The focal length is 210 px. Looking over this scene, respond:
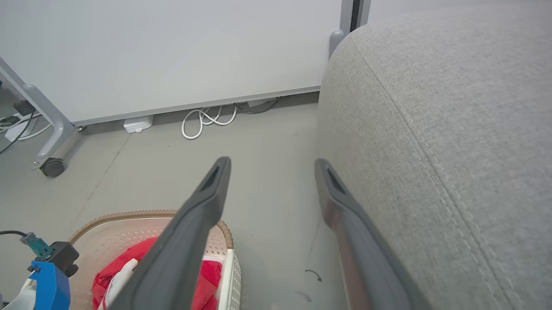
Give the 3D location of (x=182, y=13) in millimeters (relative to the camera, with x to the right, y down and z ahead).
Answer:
(-227, -350, 512)

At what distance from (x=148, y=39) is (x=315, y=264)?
0.684 metres

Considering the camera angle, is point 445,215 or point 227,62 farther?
point 227,62

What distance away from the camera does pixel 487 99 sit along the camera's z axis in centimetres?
14.4

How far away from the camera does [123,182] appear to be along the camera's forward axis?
61.4 cm

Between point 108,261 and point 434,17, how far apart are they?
65.8 cm

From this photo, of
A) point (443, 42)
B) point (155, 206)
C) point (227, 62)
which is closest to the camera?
point (443, 42)

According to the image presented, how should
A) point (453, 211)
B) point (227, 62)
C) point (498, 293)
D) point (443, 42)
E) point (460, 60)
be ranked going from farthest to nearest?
1. point (227, 62)
2. point (443, 42)
3. point (460, 60)
4. point (453, 211)
5. point (498, 293)

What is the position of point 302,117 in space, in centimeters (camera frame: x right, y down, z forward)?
(9.8, -12.4, 71.6)

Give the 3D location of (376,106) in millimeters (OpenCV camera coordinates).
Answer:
(99, -46, 201)

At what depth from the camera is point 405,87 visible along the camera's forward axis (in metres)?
0.188

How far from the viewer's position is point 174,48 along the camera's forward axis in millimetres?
573

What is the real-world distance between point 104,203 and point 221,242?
1.469 ft

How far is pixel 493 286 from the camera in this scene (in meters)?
0.093

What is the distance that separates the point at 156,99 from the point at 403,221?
75.8 cm

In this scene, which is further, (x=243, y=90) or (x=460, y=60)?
(x=243, y=90)

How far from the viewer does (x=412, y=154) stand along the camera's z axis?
0.500ft

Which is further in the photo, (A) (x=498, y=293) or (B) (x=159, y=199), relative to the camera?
(B) (x=159, y=199)

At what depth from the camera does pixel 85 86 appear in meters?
0.637

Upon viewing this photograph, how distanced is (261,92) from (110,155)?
0.560 metres

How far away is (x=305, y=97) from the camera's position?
793 mm

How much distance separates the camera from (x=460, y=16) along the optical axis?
0.244 meters

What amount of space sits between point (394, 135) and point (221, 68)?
0.572 metres
